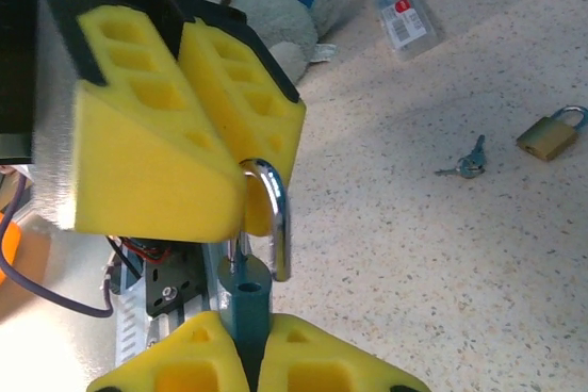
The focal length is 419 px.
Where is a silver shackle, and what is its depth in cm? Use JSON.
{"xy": [274, 216], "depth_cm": 8.6}
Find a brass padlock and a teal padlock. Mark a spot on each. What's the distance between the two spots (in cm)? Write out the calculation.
Brass padlock: at (547, 133), depth: about 27.1 cm
Teal padlock: at (247, 303), depth: about 8.0 cm
Gap in the image plane: about 20.5 cm
Depth gap = 27.1 - 8.0 = 19.1 cm
Straight-line distance = sqrt(gap in the image plane^2 + depth gap^2) = sqrt(20.5^2 + 19.1^2) = 28.0 cm
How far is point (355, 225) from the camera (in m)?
0.332
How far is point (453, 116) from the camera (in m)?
0.336
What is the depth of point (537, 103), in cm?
29.8
